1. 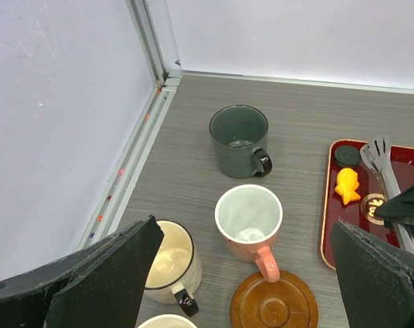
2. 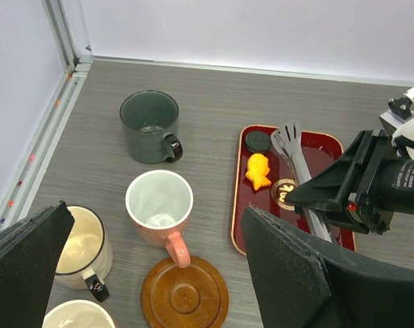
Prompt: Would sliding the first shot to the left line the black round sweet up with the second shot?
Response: yes

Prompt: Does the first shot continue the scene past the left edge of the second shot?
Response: yes

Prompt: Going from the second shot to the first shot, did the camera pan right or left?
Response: left

